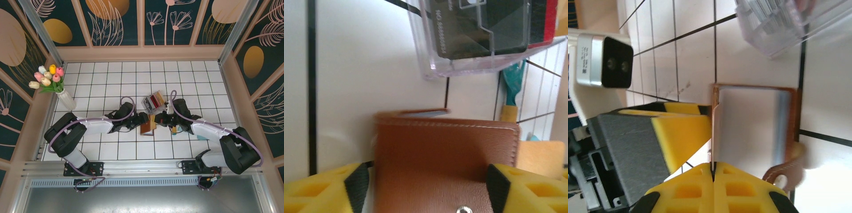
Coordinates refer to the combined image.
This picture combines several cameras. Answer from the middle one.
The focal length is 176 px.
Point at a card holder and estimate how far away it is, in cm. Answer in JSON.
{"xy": [446, 164], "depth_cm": 9.4}
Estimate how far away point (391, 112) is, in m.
0.115
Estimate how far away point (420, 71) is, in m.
0.127
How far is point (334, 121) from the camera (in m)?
0.091
